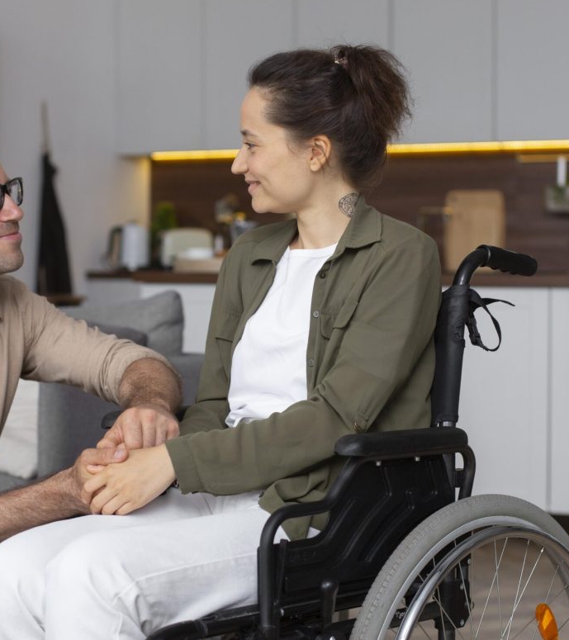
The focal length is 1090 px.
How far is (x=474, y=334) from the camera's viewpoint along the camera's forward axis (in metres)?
1.73

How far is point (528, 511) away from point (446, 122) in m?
3.58

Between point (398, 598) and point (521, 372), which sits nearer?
point (398, 598)

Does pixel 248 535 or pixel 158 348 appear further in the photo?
pixel 158 348

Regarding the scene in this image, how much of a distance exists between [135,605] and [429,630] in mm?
1738

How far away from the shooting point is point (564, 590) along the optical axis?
1.78 meters

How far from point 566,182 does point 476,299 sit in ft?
11.6

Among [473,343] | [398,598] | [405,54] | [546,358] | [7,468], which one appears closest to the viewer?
[398,598]

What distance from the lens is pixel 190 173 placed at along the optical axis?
5.92 meters

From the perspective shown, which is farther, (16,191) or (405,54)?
(405,54)

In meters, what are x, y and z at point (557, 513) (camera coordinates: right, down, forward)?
(1.00, 0.71, 4.00)

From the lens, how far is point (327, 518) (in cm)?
155

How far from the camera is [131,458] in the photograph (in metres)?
1.55

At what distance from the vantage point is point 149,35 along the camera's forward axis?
18.1 feet

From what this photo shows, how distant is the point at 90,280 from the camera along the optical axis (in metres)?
5.59

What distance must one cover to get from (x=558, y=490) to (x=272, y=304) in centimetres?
244

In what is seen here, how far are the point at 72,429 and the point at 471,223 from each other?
9.32 ft

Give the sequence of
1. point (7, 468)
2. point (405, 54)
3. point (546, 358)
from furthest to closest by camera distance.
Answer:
point (405, 54) → point (546, 358) → point (7, 468)

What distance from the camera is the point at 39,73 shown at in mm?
5302

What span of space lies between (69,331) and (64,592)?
69cm

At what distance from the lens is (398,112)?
5.89 feet

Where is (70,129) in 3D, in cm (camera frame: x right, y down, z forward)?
(-107, -96, 546)

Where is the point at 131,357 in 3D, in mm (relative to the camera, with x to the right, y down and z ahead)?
(-272, 66, 1938)
